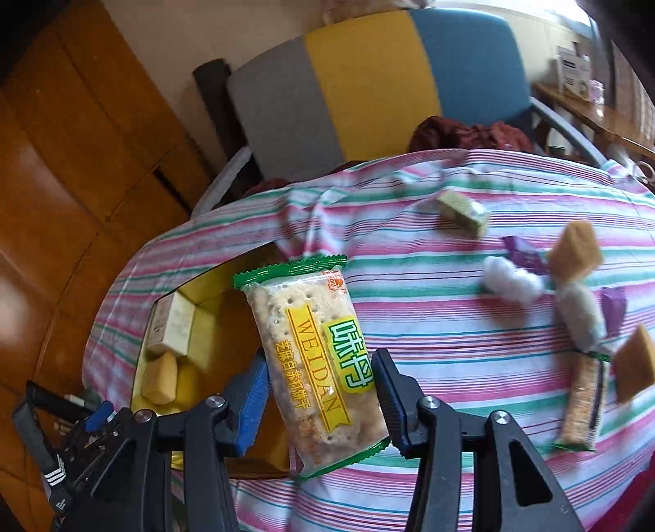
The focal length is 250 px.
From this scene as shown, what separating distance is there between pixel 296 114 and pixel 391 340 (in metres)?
0.88

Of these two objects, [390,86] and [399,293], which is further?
[390,86]

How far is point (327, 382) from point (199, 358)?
0.31 m

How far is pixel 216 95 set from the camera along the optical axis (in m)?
0.81

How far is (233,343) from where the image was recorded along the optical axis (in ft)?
1.07

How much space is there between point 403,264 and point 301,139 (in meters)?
0.78

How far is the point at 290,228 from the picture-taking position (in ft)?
1.33

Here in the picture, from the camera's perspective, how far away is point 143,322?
0.46 meters

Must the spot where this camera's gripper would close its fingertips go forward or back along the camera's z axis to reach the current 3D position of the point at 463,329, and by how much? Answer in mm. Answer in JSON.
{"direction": "forward", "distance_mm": 97}

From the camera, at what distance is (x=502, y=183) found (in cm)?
29.6

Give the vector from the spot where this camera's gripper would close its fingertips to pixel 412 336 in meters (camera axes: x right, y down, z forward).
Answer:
(0.092, 0.015, 0.114)

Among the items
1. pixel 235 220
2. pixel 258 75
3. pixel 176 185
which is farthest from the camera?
pixel 176 185

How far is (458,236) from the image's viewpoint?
0.29 metres

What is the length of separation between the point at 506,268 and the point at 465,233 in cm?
9.6

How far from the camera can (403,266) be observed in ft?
0.97

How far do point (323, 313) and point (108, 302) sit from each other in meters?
0.92

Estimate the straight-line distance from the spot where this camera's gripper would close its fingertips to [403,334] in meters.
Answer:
0.15

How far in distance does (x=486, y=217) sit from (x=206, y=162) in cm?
151.5

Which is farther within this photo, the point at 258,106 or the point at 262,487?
the point at 258,106

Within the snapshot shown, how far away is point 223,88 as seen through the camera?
0.79 m

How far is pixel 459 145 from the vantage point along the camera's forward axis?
442mm

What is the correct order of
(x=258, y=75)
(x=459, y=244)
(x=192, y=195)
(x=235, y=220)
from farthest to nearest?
(x=192, y=195)
(x=258, y=75)
(x=235, y=220)
(x=459, y=244)

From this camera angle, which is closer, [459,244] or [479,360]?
[479,360]

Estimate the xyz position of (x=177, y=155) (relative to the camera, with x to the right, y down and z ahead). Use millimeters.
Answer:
(-780, -703, 1065)

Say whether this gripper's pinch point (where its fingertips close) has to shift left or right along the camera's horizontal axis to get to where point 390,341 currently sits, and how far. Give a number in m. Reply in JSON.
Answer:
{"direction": "right", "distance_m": 0.070}

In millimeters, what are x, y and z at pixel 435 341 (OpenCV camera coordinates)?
(115, 56, 231)

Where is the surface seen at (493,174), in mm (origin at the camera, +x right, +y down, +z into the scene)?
(270, -175, 299)
